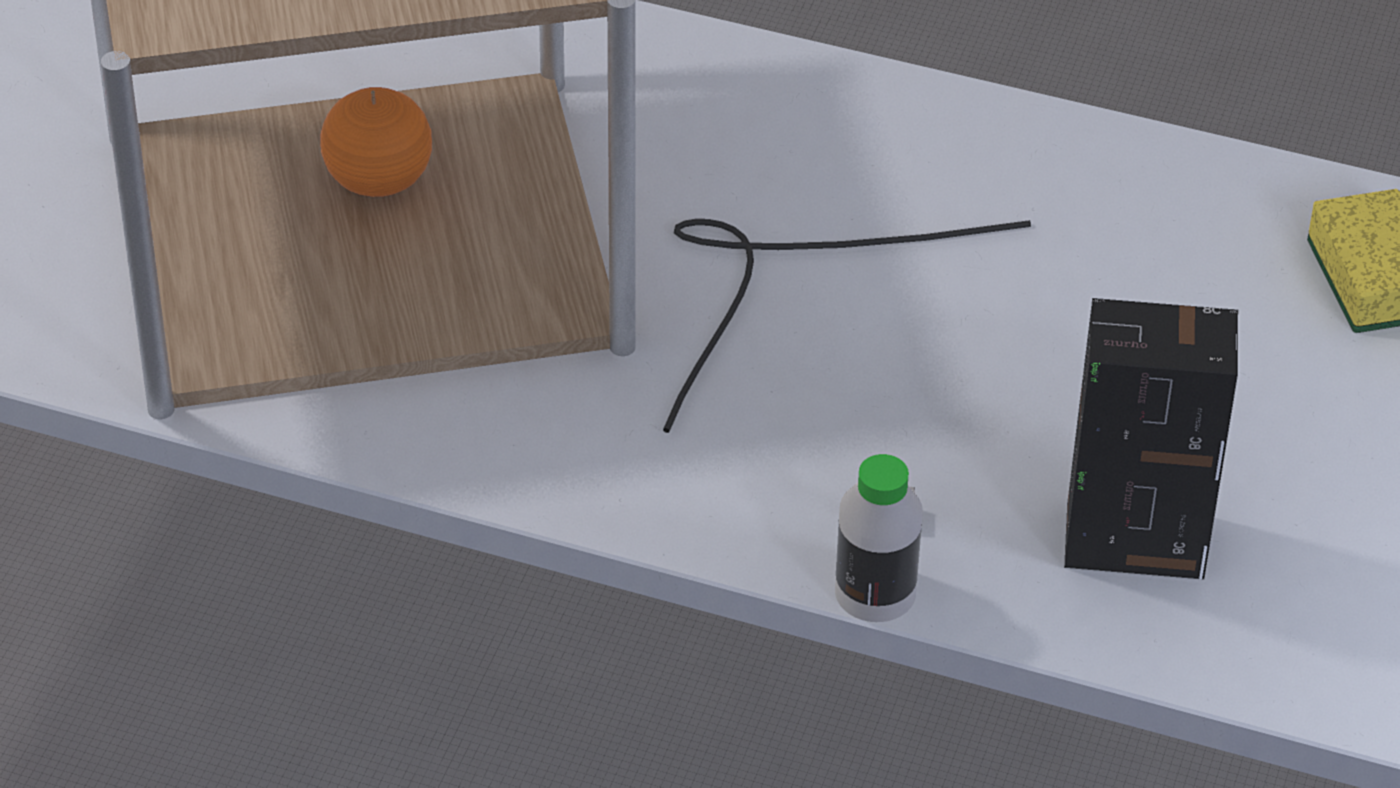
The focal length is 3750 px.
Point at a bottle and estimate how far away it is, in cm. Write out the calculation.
Position in the image: (878, 542)
Endpoints: (838, 535), (920, 540)
Apparent size = √((920 - 838)² + (540 - 535)²) = 82 px
Physical size ≈ 4.9 cm
Distance = focal length · physical size / apparent size = 3750 · 4.9 / 82 = 224.1 cm
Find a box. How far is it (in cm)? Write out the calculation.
Position in the image: (1150, 437)
Endpoints: (1076, 429), (1225, 447)
Apparent size = √((1225 - 1076)² + (447 - 429)²) = 150 px
Physical size ≈ 8.9 cm
Distance = focal length · physical size / apparent size = 3750 · 8.9 / 150 = 222.5 cm
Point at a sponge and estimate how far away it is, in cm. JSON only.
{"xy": [1361, 255], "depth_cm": 247.7}
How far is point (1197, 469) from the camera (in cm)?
225.4
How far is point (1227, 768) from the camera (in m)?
3.233
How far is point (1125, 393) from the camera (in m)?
2.215
